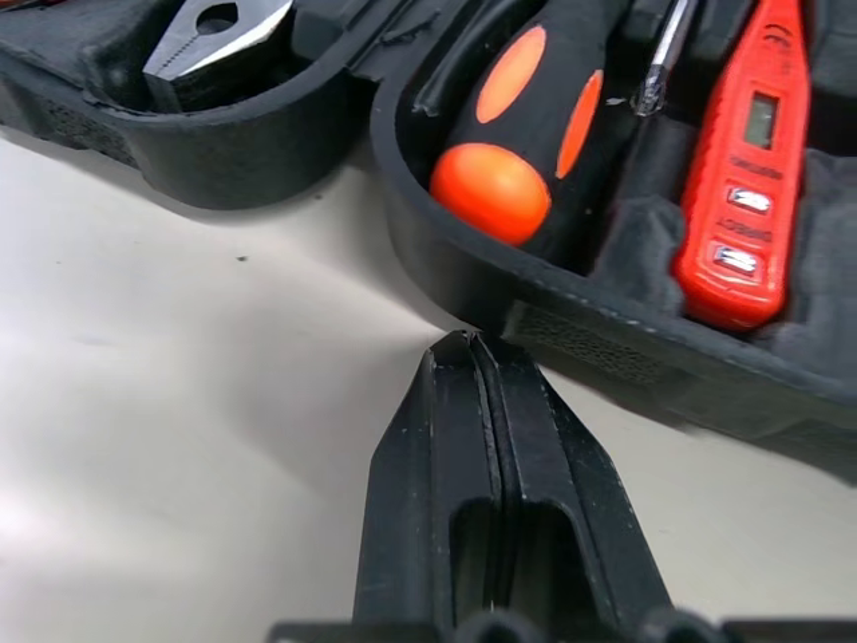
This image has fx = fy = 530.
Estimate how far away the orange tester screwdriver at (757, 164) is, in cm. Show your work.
True size: about 1.9 cm
Edge pixels: (695, 157), (801, 170)
Size in pixels = sqrt((801 - 695)^2 + (170 - 157)^2) = 107 px
Depth = focal length * true size / size in pixels = 530 * 1.9 / 107 = 9.4 cm
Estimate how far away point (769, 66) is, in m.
0.11
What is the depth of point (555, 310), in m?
0.08
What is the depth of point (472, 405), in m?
0.07
